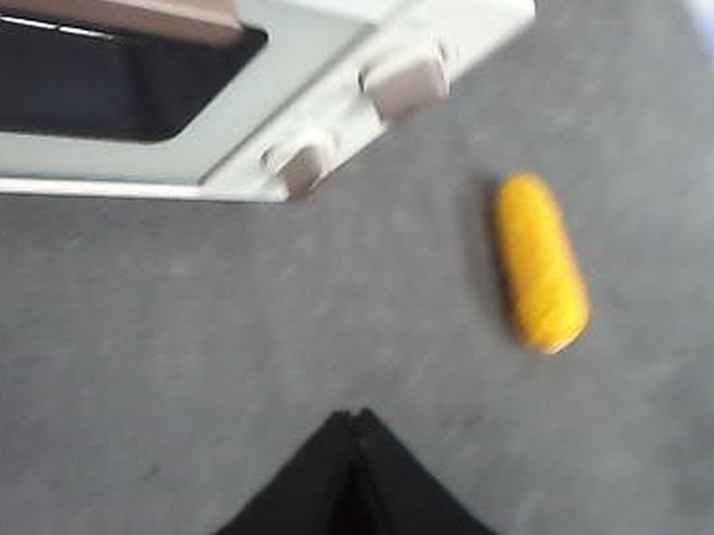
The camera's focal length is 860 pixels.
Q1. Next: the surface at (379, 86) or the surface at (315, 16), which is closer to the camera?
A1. surface at (315, 16)

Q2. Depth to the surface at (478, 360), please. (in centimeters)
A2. 55.0

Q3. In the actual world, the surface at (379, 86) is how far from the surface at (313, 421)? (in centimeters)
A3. 18.5

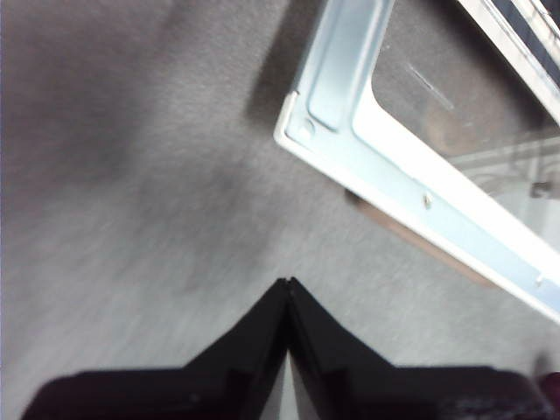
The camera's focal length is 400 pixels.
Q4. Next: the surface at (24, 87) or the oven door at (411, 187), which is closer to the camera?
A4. surface at (24, 87)

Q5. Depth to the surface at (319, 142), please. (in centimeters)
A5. 15.5

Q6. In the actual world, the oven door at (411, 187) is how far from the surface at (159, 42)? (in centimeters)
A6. 13.1

